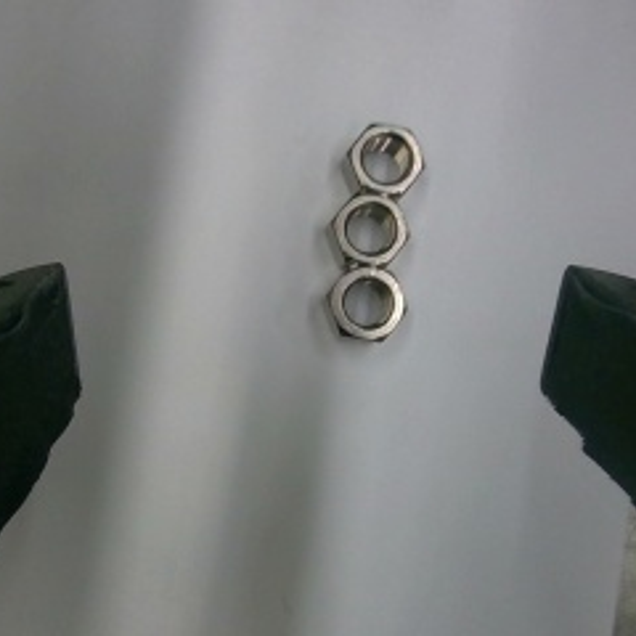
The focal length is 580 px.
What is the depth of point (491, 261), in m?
0.18
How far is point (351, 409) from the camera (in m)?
0.18
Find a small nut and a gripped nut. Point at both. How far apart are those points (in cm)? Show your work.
Small nut: at (388, 139), depth ≈ 17.3 cm
Gripped nut: at (374, 332), depth ≈ 16.9 cm
Offset across the image ≈ 5.8 cm
Depth offset = 17.3 - 16.9 = 0.4 cm
Straight-line distance = √(offset across the image² + depth offset²) = √(5.8² + 0.4²) = 5.8 cm
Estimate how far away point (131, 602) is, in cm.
17.0
